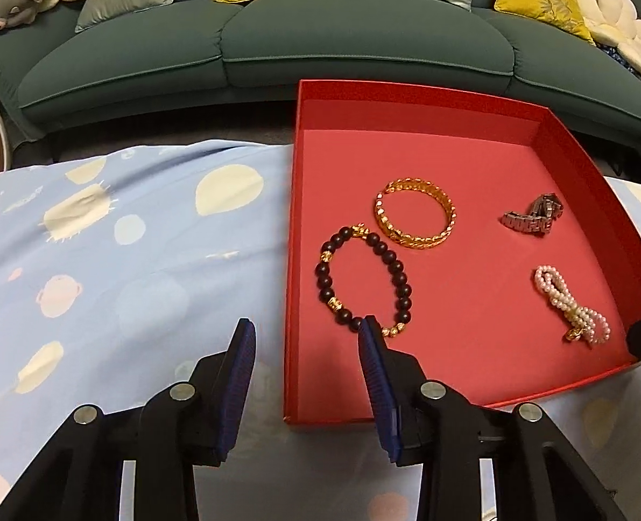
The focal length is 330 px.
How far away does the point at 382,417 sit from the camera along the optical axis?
0.269 ft

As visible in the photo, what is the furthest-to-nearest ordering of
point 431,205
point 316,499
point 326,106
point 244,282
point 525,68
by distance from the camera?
point 525,68 → point 326,106 → point 431,205 → point 244,282 → point 316,499

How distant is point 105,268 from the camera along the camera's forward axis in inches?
7.40

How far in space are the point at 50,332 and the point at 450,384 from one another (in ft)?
0.78

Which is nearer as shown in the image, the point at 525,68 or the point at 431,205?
the point at 431,205

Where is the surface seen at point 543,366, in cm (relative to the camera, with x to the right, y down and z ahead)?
(12.9, 6.2, 15.4)

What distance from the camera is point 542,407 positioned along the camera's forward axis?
138 mm

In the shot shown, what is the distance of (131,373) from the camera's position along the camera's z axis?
0.15 metres

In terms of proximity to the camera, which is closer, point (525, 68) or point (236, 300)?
point (236, 300)

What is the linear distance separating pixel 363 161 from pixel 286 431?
0.19 meters

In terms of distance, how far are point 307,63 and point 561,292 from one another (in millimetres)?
653

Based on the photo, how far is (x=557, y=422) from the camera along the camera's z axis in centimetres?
13.3

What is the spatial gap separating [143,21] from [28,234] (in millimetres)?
800

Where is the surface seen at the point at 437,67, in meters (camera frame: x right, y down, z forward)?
(0.264, -0.422, 0.615)

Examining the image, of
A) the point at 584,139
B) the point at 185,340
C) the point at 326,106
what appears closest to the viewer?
the point at 185,340

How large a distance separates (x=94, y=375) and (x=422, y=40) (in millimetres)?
780

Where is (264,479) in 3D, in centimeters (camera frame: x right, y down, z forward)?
(-2.4, 10.0, 12.6)

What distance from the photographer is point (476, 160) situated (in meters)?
0.26

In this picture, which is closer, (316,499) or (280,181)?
(316,499)

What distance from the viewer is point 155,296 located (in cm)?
17.4

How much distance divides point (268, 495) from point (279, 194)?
0.18 metres

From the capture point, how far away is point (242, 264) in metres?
0.19

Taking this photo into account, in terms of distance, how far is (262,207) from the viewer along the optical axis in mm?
218
